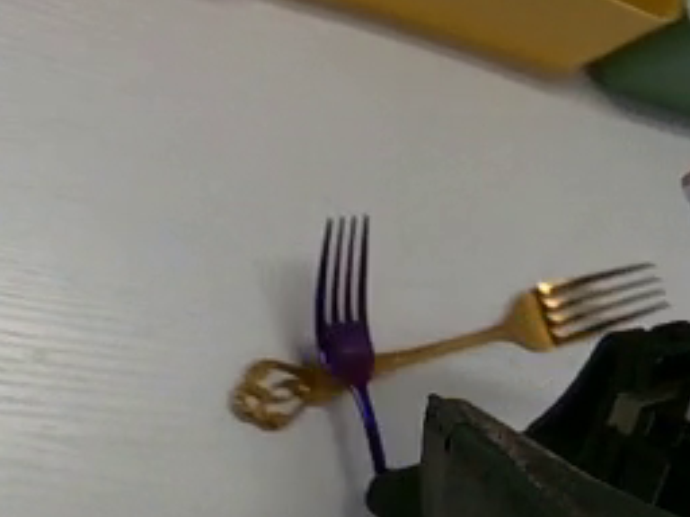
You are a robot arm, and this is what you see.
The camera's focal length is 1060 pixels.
### Which one's nearer, the surface at (613, 1) or the surface at (475, 515)?
surface at (475, 515)

### how far away is the surface at (49, 173) from the camera in this shot
[inches] Digits only.
14.1

### What depth does the camera see the surface at (602, 211) at, in inches? Digits only.
20.1

